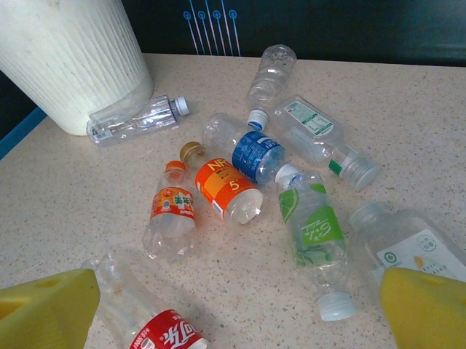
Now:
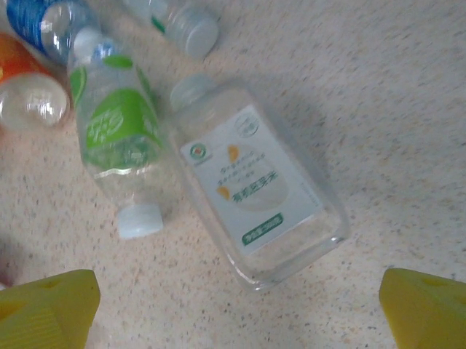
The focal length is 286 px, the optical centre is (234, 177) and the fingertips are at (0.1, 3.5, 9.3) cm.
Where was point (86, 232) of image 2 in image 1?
[271, 312]
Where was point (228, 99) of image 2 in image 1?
[409, 223]
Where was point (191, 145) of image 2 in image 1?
[384, 251]
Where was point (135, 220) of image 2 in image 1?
[334, 305]
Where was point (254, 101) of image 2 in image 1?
[430, 227]
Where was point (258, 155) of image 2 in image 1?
[440, 266]
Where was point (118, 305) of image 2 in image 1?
out of view
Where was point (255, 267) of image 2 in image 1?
out of view
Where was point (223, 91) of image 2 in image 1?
[403, 217]
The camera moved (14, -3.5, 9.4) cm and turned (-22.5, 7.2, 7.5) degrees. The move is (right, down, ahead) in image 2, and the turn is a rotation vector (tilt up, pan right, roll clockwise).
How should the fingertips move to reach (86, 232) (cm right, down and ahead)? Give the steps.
In image 1: (271, 312)
Lens distortion: small
Corrected for the turn = (271, 312) rotated by (22.5, -7.2, -7.5) degrees = (241, 187)
Disparity in x = 241 − 86 = 155 px
Pixels from centre = 241 − 234 = 7 px
Depth = (focal length × move right − pixels from centre × move ahead) ÷ disparity = (286 × 14 − 7 × 9.4) ÷ 155 = (4004 − 65.8) ÷ 155 = 3938.2 ÷ 155 = 25.4 cm
Right of the camera ≈ -13.3 cm
Down from the camera ≈ 4.9 cm
From the fingertips = (right, down, depth) − fingertips = (-13.3, 4.9, 25.4) − (0.1, 3.5, 9.3) = (-13.4, 1.4, 16.1) cm
Would closing now pinch that exact spot? no
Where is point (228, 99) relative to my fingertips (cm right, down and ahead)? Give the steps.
In image 1: (409, 223)
Lens distortion: small
Corrected for the turn = (409, 223) rotated by (22.5, -7.2, -7.5) degrees = (364, 89)
Disparity in x = 364 − 228 = 136 px
Pixels from centre = 364 − 234 = 130 px
Depth = (focal length × move right − pixels from centre × move ahead) ÷ disparity = (286 × 14 − 130 × 9.4) ÷ 136 = (4004 − 1222) ÷ 136 = 2782 ÷ 136 = 20.5 cm
Right of the camera = (x − centre x) × depth ÷ focal length = (228 − 234) × 20.5 ÷ 286 = -0.4 cm
Down from the camera = (y − centre y) × depth ÷ focal length = (99 − 177) × 20.5 ÷ 286 = -5.6 cm
From the fingertips = (right, down, depth) − fingertips = (-0.4, -5.6, 20.5) − (0.1, 3.5, 9.3) = (-0.5, -9.1, 11.2) cm
Would closing now pinch that exact spot? no
